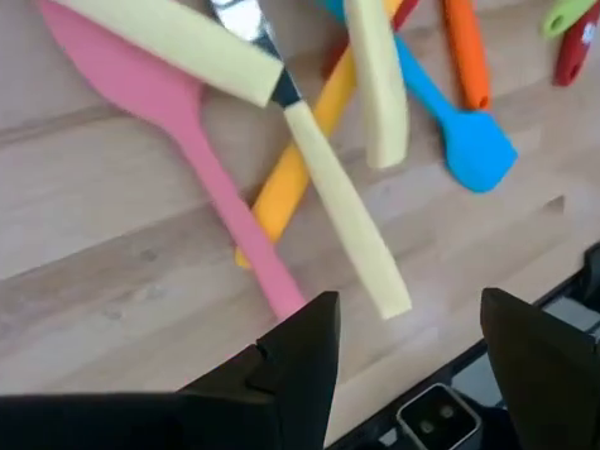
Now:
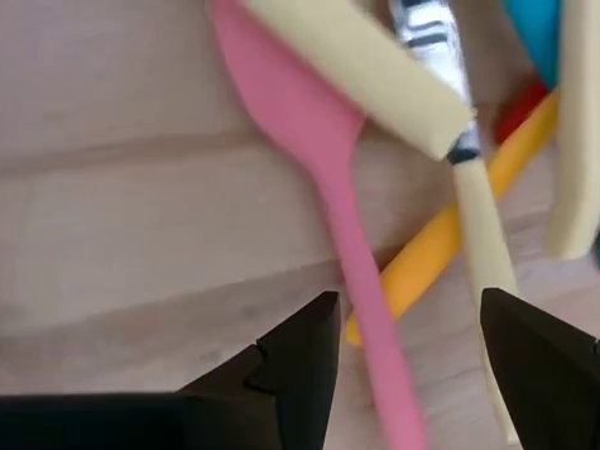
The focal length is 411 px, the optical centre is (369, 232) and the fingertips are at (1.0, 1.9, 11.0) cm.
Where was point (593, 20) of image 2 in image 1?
out of view
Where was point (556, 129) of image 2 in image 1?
[355, 67]
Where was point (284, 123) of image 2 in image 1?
[134, 94]
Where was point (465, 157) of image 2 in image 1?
[290, 101]
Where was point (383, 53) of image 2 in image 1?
[193, 26]
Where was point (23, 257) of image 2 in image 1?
out of view
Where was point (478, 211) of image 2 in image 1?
[312, 145]
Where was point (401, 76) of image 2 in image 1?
[211, 41]
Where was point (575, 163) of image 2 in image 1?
[369, 91]
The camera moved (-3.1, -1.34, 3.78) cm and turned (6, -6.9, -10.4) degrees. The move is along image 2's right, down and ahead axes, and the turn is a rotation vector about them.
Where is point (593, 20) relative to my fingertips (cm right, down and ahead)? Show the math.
In image 1: out of view, so can't triangulate
Estimated depth ≈ 10.9 cm
Right of the camera = (x − centre x) × depth / focal length = (593 − 369) × 10.9 / 411 = 5.9 cm
Down from the camera = (y − centre y) × depth / focal length = (20 − 232) × 10.9 / 411 = -5.6 cm
From the fingertips = (right, down, depth) − fingertips = (5.9, -5.6, 10.9) − (1.0, 1.9, 11.0) = (4.9, -7.5, -0.1) cm
Between the fingers? no
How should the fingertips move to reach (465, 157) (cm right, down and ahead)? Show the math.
In image 1: (290, 101)
Lens distortion: small
With the camera's turn undone = (290, 101) rotated by (-6, 6.9, 10.4) degrees = (362, 141)
Shift in x = 362 − 465 = -103 px
Pixels from centre = 362 − 369 = -7 px
Depth = (focal length × move right − pixels from centre × move ahead) / shift = (411 × (-3.1) − (-7) × 3.78) / (-103) = (-1274.1 − (-26.46)) / (-103) = -1247.64 / (-103) = 12.1 cm
Right of the camera = (x − centre x) × depth / focal length = (465 − 369) × 12.1 / 411 = 2.8 cm
Down from the camera = (y − centre y) × depth / focal length = (157 − 232) × 12.1 / 411 = -2.2 cm
From the fingertips = (right, down, depth) − fingertips = (2.8, -2.2, 12.1) − (1.0, 1.9, 11.0) = (1.8, -4.1, 1.1) cm
Between the fingers? no
